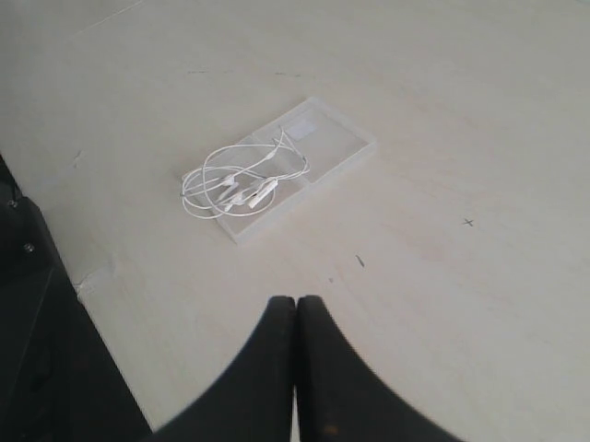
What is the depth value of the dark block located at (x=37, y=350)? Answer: 17.5 in
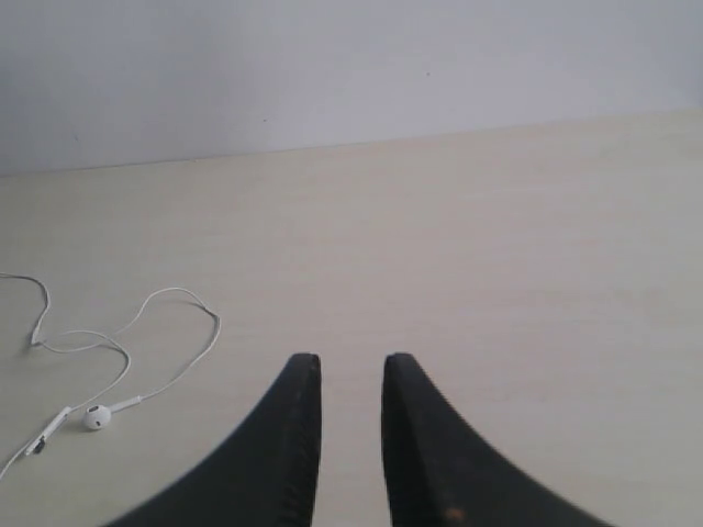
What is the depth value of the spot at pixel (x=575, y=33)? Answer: 24.3 in
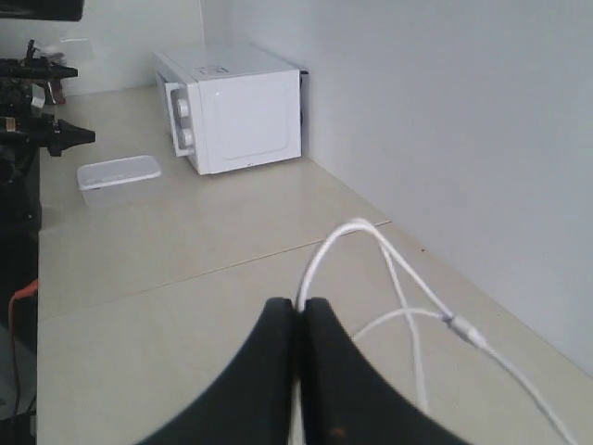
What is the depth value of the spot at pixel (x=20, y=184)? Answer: 38.3 in
